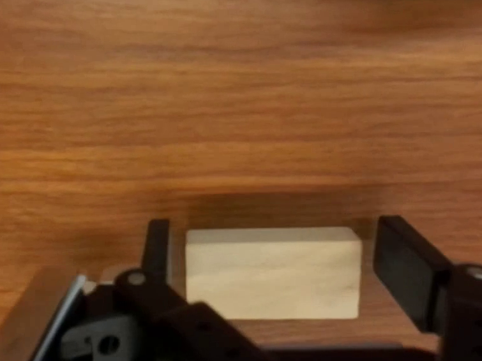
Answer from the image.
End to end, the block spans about 59 mm.
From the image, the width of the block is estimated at 32 mm.
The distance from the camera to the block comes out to 160 mm.
